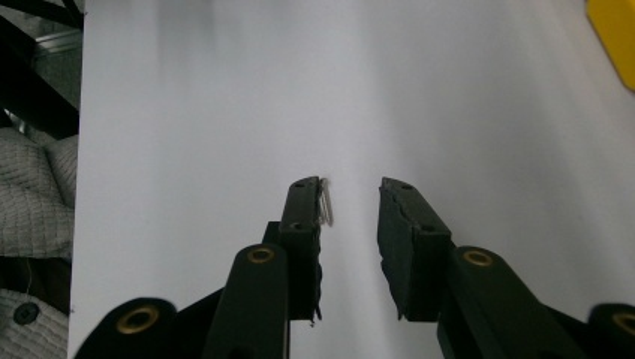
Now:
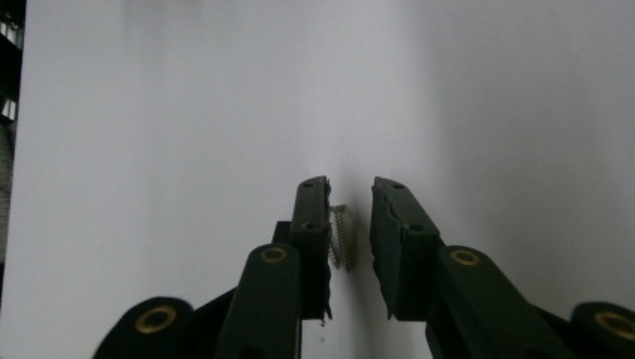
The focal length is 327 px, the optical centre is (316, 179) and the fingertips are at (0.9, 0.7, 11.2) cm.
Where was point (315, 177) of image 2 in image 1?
[307, 177]
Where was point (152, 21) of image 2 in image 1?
[180, 55]
